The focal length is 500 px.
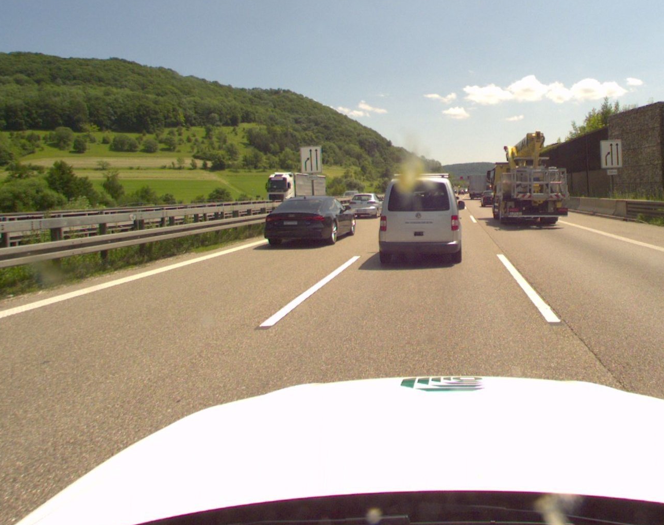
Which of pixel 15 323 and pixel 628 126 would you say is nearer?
pixel 15 323

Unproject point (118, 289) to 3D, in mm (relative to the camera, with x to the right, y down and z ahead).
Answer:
(-3318, 351, 9171)

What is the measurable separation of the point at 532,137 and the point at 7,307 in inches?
649

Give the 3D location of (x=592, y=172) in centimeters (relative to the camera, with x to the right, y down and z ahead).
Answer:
(1868, -618, 3246)

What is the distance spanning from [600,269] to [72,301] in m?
8.55

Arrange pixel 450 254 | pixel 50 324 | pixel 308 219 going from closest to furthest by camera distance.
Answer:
pixel 50 324
pixel 450 254
pixel 308 219

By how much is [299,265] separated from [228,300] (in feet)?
10.5

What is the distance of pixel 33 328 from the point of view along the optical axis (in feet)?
22.3

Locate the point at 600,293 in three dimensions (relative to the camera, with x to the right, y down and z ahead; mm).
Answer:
(3864, 482, 6694)

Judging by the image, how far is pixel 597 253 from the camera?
10.6 m

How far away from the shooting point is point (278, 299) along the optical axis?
299 inches

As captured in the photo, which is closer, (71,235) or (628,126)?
(71,235)

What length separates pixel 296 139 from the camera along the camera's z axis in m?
29.8

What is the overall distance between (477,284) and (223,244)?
33.7 ft

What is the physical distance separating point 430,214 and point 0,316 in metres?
6.54

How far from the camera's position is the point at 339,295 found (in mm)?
7511

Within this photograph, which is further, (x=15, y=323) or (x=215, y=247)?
(x=215, y=247)

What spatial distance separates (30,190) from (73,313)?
8644 centimetres

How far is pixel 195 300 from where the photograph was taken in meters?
7.81

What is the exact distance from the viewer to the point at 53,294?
8.94 metres

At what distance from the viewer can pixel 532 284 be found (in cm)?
755

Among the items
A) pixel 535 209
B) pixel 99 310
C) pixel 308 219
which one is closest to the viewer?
pixel 99 310

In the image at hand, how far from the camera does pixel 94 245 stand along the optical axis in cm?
1123
